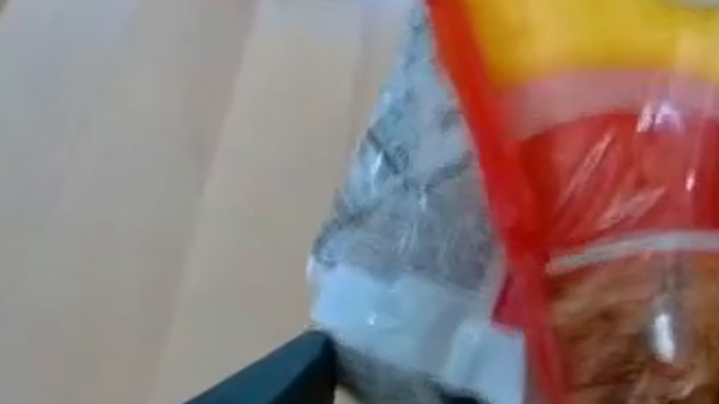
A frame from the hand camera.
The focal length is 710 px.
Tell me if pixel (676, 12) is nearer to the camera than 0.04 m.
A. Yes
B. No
B. No

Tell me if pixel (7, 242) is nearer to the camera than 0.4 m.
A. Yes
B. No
A. Yes

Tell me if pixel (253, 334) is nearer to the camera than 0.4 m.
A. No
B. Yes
B. Yes

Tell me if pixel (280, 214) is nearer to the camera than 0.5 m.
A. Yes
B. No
A. Yes

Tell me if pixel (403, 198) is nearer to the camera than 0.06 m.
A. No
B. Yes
A. No

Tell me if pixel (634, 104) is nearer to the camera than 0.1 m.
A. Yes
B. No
A. Yes

